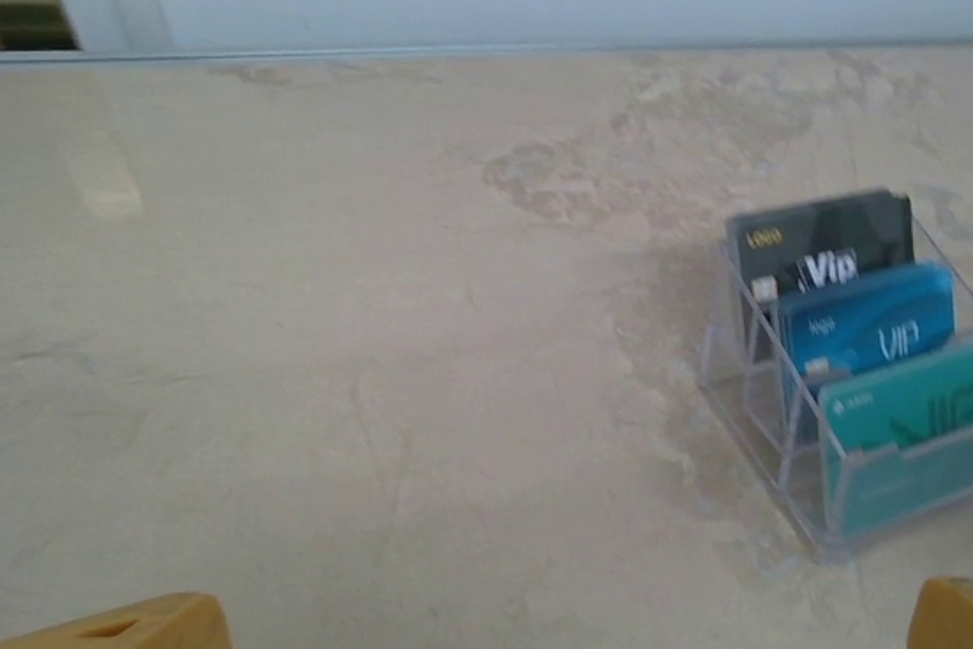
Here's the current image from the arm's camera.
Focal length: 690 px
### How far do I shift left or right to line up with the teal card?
Maybe 0.122 m right.

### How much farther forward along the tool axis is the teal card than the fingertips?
I'd say 0.156 m.

